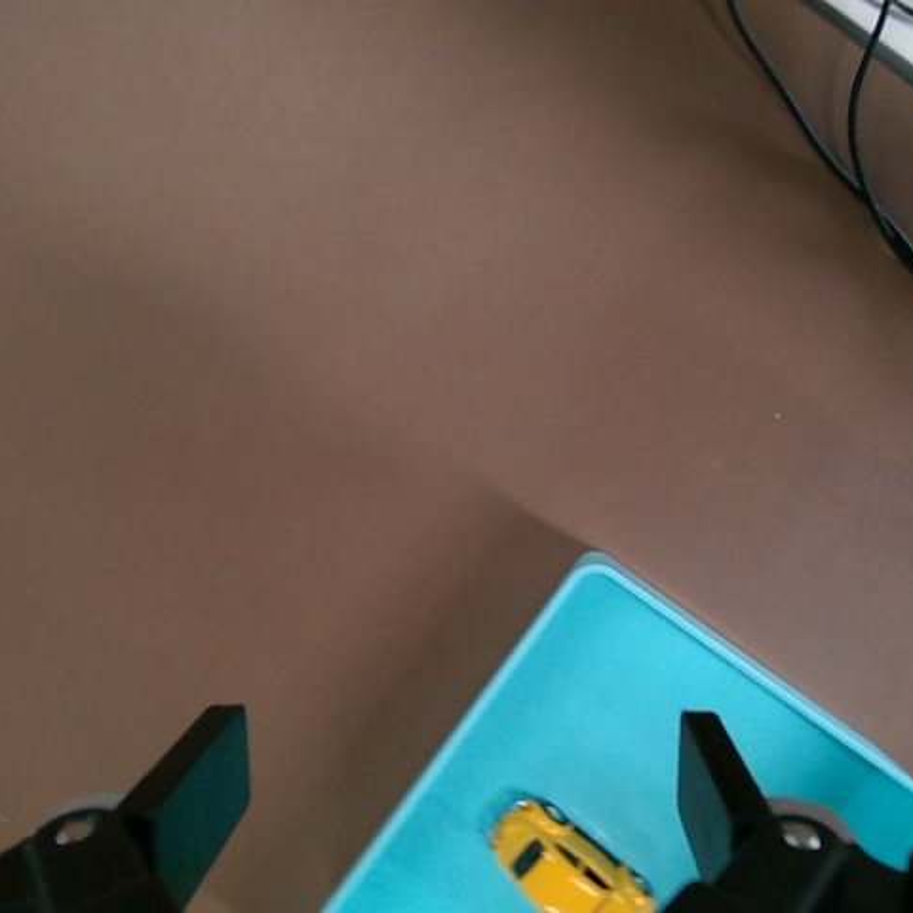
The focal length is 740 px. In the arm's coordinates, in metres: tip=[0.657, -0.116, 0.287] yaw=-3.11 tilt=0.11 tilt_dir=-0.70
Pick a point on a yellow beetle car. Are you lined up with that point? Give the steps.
Yellow beetle car: pixel (562, 870)
Going straight down, the gripper lands at: (535, 537)
Error right in the image: about 0.015 m
Error up in the image: about -0.195 m
Image right, in the arm's axes = (cos(yaw), sin(yaw)) = (cos(-3.11), sin(-3.11)) = (-1.000, -0.032)
Image up, in the arm's axes = (-sin(yaw), cos(yaw)) = (0.032, -1.000)
Move = error right * image right + error up * image up = 0.015 * (-1.000, -0.032) + (-0.195) * (0.032, -1.000) = (-0.021, 0.195) m
Goal = tip + move = (0.657, -0.116) + (-0.021, 0.195) = (0.636, 0.079) m
Distance to move = sqrt((-0.021)^2 + 0.195^2) = 0.196 m
Lined up (within 0.02 m)? 0.196 >= 0.02, so no
